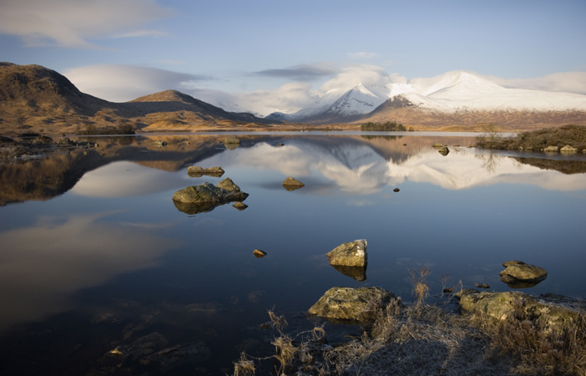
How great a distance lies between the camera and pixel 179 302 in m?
7.70

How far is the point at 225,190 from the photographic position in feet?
60.9

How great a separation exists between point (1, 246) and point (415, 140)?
71019 mm

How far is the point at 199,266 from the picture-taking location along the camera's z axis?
9680mm

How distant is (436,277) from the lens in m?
8.91

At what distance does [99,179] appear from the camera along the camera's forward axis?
80.3 ft

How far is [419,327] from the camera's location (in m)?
6.25

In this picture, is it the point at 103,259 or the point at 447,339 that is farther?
the point at 103,259

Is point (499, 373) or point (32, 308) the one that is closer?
point (499, 373)

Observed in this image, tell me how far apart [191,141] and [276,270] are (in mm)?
64494

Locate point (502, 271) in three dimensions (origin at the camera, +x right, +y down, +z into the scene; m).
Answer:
(5.59, 2.21, 9.18)

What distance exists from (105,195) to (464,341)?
19.0 m

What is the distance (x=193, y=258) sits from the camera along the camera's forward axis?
33.5ft

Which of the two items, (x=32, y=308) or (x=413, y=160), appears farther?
(x=413, y=160)

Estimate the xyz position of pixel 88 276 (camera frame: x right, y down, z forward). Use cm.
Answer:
(-535, 232, 900)

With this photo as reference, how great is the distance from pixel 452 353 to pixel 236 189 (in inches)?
588

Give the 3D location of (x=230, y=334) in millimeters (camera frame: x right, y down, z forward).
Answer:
(-1181, 2782, 6547)

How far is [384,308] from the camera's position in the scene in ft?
23.3

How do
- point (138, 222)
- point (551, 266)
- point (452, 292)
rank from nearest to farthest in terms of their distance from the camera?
point (452, 292), point (551, 266), point (138, 222)

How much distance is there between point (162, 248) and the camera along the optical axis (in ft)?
36.2

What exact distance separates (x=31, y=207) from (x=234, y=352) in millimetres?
15251

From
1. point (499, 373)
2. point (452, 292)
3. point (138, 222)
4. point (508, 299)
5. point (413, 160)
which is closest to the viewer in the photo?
point (499, 373)

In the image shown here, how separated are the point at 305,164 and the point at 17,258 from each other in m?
24.9
